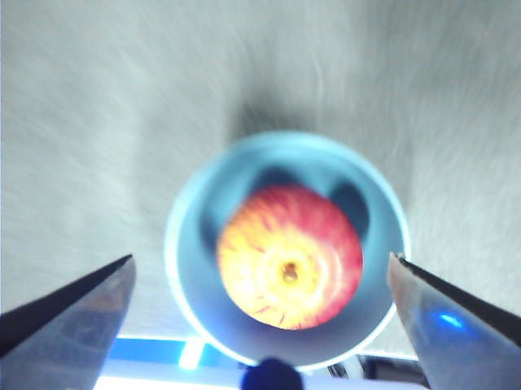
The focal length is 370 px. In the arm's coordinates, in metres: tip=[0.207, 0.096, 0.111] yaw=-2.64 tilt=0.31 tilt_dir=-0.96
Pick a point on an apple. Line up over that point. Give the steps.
Apple: at (291, 257)
Where the gripper would land: (269, 241)
Offset right in the image ≈ 0.011 m
Offset up in the image ≈ -0.008 m
Image right, in the arm's axes = (cos(yaw), sin(yaw)) = (cos(-2.64), sin(-2.64)) = (-0.877, -0.481)
Image up, in the arm's axes = (-sin(yaw), cos(yaw)) = (0.481, -0.877)
Move = offset right * image right + offset up * image up = 0.011 * (-0.877, -0.481) + (-0.008) * (0.481, -0.877) = (-0.013, 0.002) m
Target = tip + move = (0.207, 0.096) + (-0.013, 0.002) = (0.194, 0.098) m
Length of the move = sqrt((-0.013)^2 + 0.002^2) = 0.013 m
Lined up before moving (within 0.02 m)? 0.013 < 0.02, so yes
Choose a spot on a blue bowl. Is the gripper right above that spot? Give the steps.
Blue bowl: at (188, 268)
Where the gripper would land: (269, 241)
Offset right in the image ≈ -0.044 m
Offset up in the image ≈ -0.020 m
Image right, in the arm's axes = (cos(yaw), sin(yaw)) = (cos(-2.64), sin(-2.64)) = (-0.877, -0.481)
Image up, in the arm's axes = (-sin(yaw), cos(yaw)) = (0.481, -0.877)
Move = offset right * image right + offset up * image up = -0.044 * (-0.877, -0.481) + (-0.020) * (0.481, -0.877) = (0.029, 0.039) m
Target = tip + move = (0.207, 0.096) + (0.029, 0.039) = (0.236, 0.135) m
Length of the move = sqrt(0.029^2 + 0.039^2) = 0.049 m
Lined up (within 0.02 m)? 0.049 >= 0.02, so no
